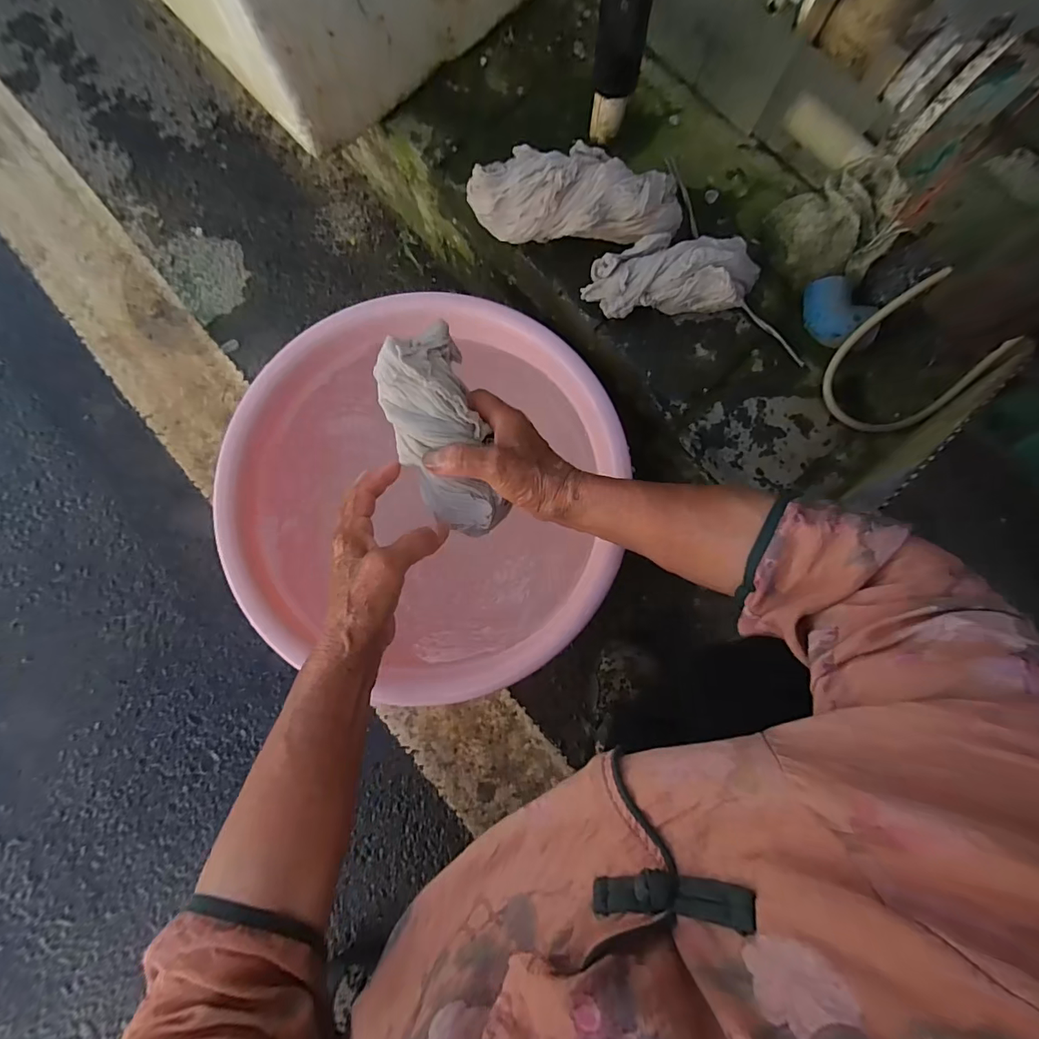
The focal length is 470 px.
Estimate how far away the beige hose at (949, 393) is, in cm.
43.0
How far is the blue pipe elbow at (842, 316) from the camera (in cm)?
43.7
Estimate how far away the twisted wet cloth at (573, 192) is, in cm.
44.9
